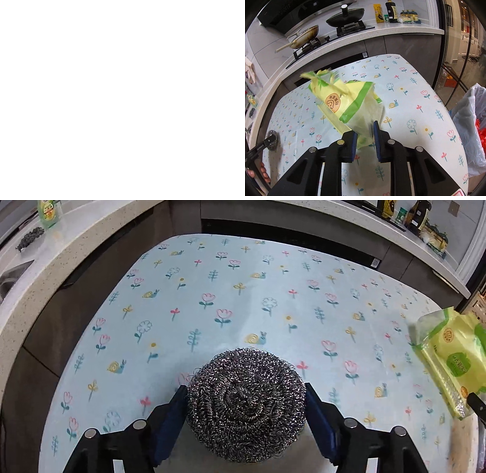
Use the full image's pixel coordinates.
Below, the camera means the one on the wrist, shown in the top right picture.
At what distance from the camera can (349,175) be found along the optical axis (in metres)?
0.109

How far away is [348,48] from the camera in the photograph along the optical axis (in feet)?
1.560

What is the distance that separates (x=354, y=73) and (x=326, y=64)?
0.367 meters

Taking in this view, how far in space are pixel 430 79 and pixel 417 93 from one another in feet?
2.731

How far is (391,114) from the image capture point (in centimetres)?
15.8

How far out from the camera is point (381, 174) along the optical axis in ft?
0.333

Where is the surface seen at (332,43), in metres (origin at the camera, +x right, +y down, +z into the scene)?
(-0.192, -0.328, 0.429)

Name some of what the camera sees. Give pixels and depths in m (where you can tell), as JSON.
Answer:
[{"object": "pale pan", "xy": [305, 37], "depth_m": 0.486}, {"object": "lidded black wok", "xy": [347, 15]}, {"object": "translucent bag", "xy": [468, 120]}, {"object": "stone counter", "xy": [395, 30], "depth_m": 0.406}, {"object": "yellow-and-green plastic wrapper", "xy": [347, 105], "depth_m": 0.094}, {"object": "tabletop", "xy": [415, 108], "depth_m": 0.152}]

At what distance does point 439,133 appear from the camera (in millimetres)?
111

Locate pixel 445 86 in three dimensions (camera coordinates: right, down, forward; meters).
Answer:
(0.964, -0.184, 0.811)

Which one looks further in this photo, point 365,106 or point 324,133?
point 324,133

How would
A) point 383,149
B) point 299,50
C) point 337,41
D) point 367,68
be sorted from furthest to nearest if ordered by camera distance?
point 299,50 > point 337,41 > point 367,68 > point 383,149

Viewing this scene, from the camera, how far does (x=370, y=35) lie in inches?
16.77

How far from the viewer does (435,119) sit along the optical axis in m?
0.128

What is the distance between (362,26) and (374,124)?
747 millimetres

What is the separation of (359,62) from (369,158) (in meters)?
0.298

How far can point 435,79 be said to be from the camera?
767 mm

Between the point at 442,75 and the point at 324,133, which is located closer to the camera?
the point at 324,133
